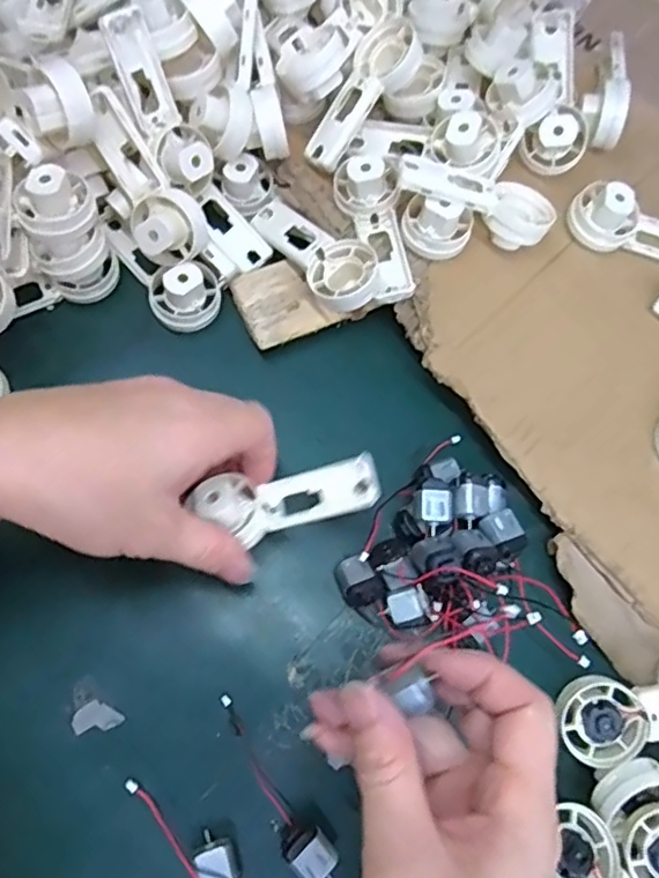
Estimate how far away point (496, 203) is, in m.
0.364
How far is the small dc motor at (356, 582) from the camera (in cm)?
34.0
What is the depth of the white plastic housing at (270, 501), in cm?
32.1
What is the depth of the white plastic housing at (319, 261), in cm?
37.5
